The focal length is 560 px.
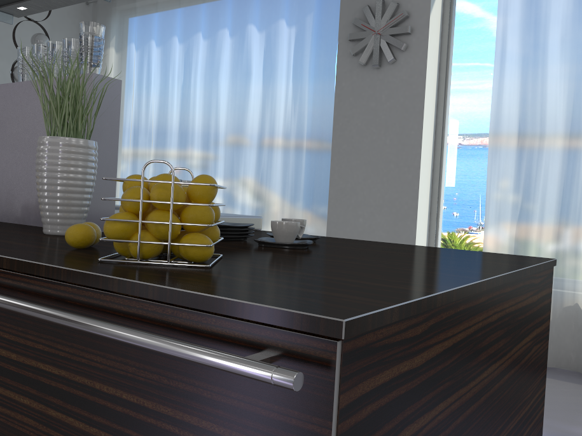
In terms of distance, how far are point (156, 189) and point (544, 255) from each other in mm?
3289

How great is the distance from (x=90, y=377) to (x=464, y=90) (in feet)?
12.7

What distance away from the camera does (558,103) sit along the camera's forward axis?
3.59 m

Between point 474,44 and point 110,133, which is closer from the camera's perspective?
point 110,133

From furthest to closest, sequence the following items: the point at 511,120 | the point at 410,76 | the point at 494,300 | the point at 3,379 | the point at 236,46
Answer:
the point at 236,46, the point at 410,76, the point at 511,120, the point at 494,300, the point at 3,379

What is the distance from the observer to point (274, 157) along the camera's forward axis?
193 inches

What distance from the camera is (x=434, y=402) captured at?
843 millimetres

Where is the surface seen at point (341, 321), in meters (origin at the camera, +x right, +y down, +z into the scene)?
(0.05, 0.11, 0.58)

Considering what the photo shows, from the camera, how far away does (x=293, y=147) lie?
474 cm

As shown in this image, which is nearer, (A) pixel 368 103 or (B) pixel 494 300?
(B) pixel 494 300

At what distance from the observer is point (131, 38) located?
19.6 feet

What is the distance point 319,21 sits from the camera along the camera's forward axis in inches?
181

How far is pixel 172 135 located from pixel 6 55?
1852 mm

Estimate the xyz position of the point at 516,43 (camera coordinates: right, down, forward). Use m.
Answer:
(1.50, -1.16, 3.73)

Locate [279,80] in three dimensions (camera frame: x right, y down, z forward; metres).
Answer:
(-0.10, -1.19, 4.88)

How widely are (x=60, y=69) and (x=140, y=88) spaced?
458cm

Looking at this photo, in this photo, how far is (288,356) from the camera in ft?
2.04

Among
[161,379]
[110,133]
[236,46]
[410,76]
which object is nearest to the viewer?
[161,379]

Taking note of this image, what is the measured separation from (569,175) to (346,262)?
2910 mm

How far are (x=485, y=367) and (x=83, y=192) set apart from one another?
3.37 ft

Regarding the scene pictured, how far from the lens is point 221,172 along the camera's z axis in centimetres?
516

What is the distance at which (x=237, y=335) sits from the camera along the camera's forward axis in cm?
66
